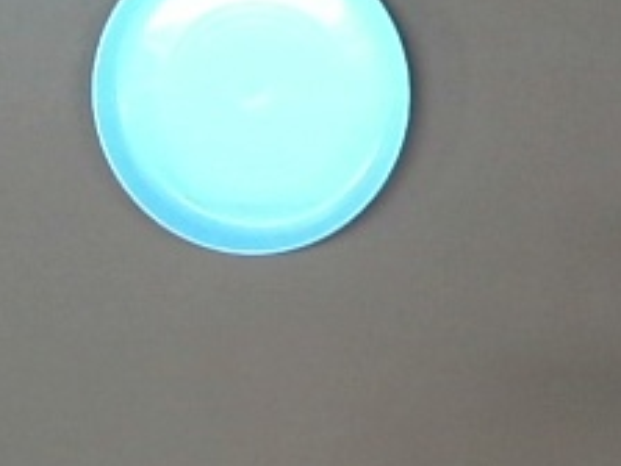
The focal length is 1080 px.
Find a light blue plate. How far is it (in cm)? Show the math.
Location: (250, 67)
Edge pixels: (92, 92), (408, 92)
Size in pixels = 408 − 92 = 316 px
Real size ≈ 18.5 cm
Depth = focal length × real size / size in pixels = 1080 × 18.5 / 316 = 63.2 cm
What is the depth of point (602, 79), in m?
0.624
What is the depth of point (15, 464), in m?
0.678
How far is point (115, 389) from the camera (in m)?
0.667
